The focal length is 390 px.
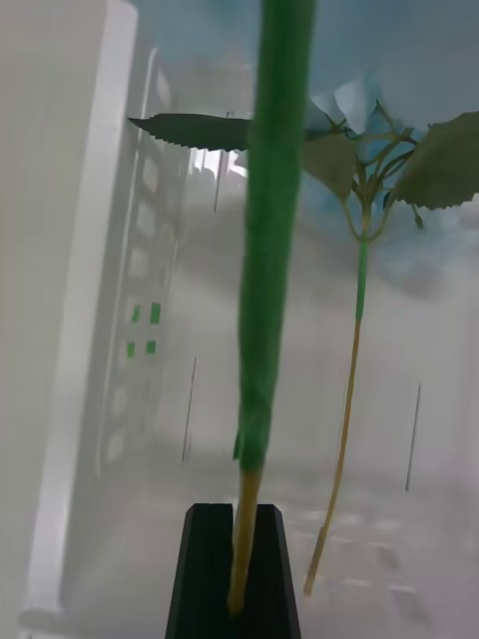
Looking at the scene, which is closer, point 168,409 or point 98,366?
point 98,366

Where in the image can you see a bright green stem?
[264,299]

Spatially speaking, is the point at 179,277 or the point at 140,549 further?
the point at 179,277

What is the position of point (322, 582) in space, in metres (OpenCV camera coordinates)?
(0.059, 0.181, 0.266)

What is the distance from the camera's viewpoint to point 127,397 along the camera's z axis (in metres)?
0.230

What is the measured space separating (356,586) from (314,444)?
0.102 metres

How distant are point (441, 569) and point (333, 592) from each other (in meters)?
0.081

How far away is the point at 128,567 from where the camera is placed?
0.713 feet

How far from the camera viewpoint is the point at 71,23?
294 millimetres

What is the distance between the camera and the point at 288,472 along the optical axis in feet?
0.908

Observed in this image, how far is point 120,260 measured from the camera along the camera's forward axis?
19.9 centimetres

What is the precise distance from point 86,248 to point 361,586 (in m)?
0.284

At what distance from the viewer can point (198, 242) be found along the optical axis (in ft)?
0.937

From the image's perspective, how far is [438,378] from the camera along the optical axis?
0.277 m

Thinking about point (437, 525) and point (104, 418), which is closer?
point (104, 418)

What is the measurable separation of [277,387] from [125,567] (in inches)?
5.64

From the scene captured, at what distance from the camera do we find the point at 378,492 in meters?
0.274

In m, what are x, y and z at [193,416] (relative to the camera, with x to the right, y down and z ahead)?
(-0.032, 0.070, 0.281)
